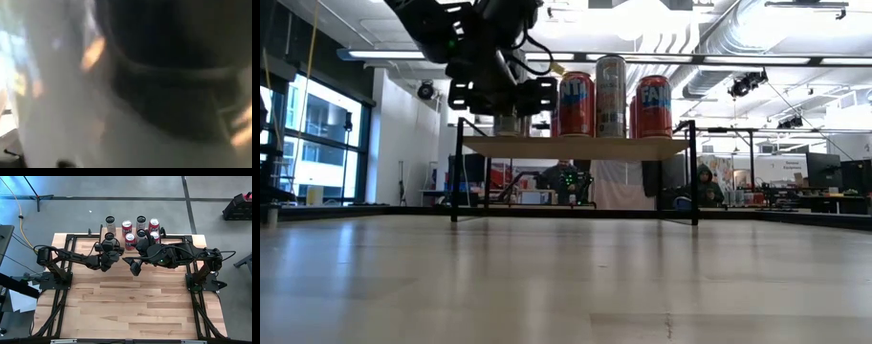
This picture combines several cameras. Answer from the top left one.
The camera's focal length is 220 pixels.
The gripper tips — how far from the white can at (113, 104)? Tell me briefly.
Right now, the white can at (113, 104) is 6.2 cm from the gripper tips.
